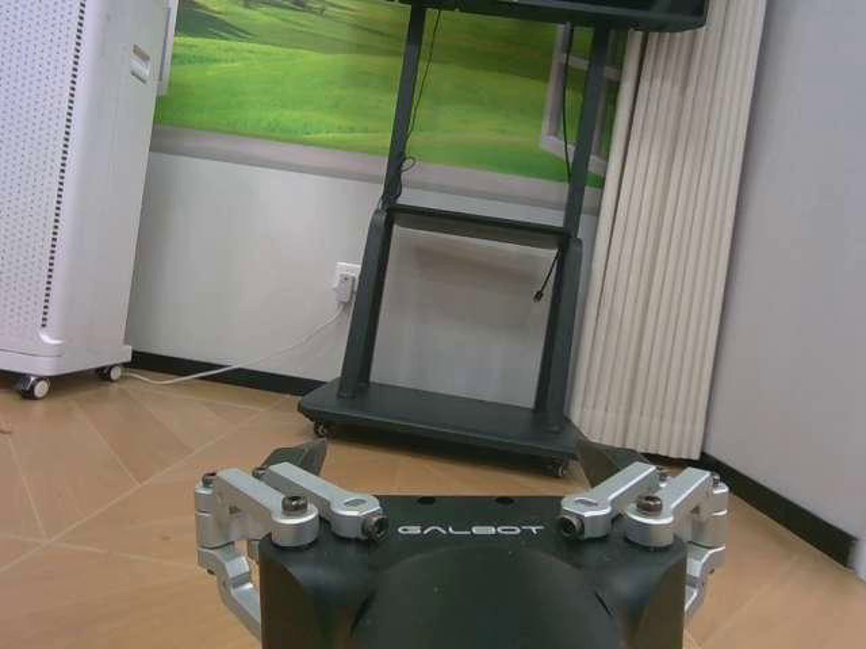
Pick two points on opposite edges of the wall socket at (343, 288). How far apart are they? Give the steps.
Actual size ≈ 12.4 cm
Edge pixels: (340, 302), (349, 264)
Size in the image = √((349 − 340)² + (302 − 264)²) = 39 px
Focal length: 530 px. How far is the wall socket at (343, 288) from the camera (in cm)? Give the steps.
Distance from the camera = focal length × actual size / size in the image = 530 × 12.4 / 39 = 168.5 cm
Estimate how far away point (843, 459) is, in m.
1.021
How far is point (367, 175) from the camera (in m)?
1.633
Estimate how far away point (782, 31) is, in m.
1.418
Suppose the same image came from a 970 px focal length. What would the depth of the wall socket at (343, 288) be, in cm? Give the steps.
Distance from the camera = focal length × actual size / size in the image = 970 × 12.4 / 39 = 308.4 cm
